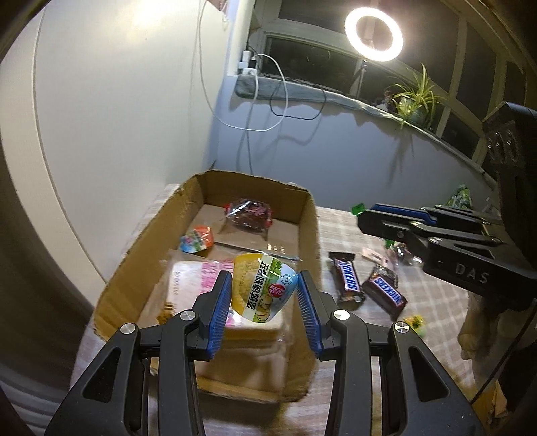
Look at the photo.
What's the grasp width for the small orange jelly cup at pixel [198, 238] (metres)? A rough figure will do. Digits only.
0.04
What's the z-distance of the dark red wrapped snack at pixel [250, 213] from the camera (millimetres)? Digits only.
274
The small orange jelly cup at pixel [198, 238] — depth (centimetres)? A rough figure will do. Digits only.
24
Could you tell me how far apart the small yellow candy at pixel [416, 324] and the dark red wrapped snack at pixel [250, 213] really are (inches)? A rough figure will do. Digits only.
11
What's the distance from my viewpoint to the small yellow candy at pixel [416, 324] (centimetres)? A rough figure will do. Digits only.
19
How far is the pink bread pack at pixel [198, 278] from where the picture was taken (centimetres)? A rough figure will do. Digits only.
17
